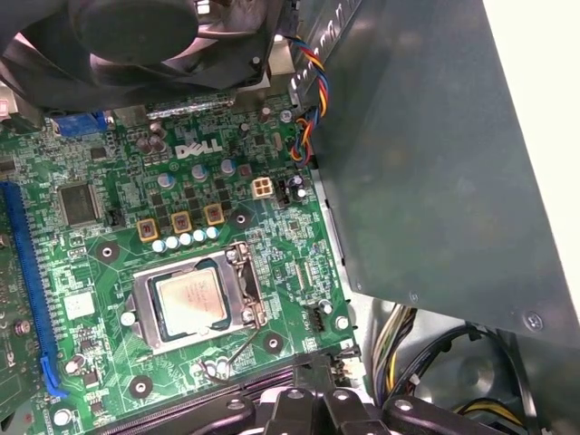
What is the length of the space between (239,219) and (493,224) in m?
0.140

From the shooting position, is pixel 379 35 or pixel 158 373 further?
pixel 158 373

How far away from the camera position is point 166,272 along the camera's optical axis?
0.196m

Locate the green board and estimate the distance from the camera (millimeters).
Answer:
(273, 173), 220 millimeters

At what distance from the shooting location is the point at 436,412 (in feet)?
0.306

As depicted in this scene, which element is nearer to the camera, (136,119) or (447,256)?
(447,256)

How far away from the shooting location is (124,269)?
19.6 centimetres

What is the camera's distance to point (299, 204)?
22.2 centimetres

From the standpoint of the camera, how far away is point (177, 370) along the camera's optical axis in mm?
197

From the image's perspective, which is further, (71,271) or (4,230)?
(71,271)

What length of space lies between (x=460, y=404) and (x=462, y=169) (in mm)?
202

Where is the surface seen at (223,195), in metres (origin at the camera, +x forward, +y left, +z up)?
(0.212, 0.039, 0.016)

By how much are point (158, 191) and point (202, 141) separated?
0.039 metres

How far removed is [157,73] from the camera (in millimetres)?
153

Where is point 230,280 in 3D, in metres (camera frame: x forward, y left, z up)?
(0.200, 0.033, -0.033)

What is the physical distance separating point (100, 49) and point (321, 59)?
11.2 cm

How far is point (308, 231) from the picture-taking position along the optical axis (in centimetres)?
22.2

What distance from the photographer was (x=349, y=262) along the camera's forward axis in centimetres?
22.5
